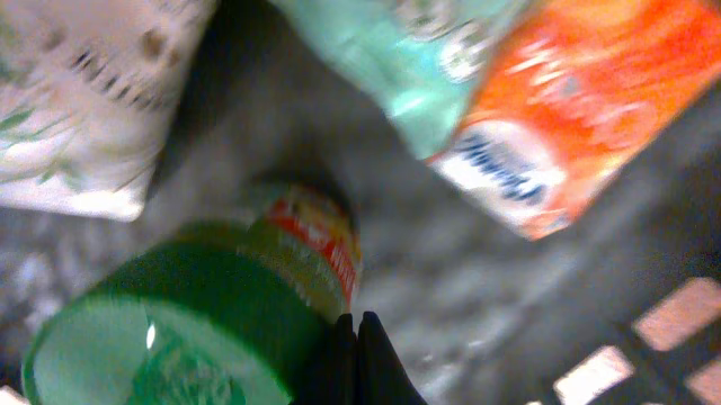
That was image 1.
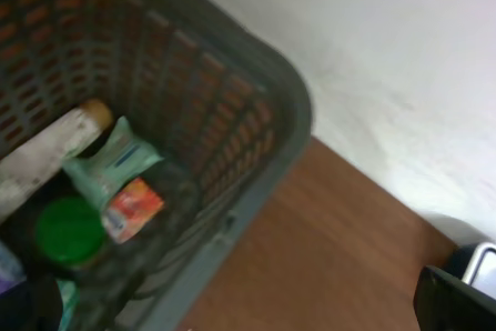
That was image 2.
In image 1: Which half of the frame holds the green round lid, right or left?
left
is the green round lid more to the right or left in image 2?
left
